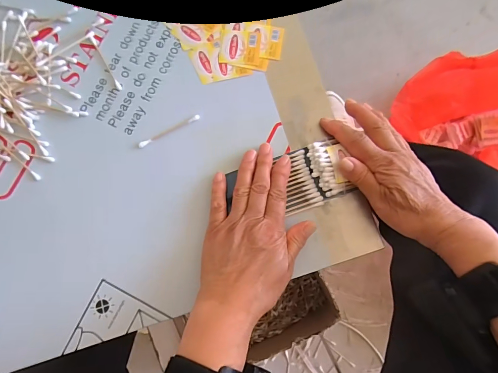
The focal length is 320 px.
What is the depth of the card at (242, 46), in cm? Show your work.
Edges: (220, 49), (259, 49)
True span: about 4.4 cm
Apparent span = 259 - 220 = 39 px
Distance from the camera = focal length * true span / apparent span = 320 * 4.4 / 39 = 36.1 cm
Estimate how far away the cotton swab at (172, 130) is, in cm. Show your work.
Edges: (137, 147), (200, 115)
True span: about 7.7 cm
Apparent span = sqrt((200 - 137)^2 + (147 - 115)^2) = 71 px
Distance from the camera = focal length * true span / apparent span = 320 * 7.7 / 71 = 34.7 cm
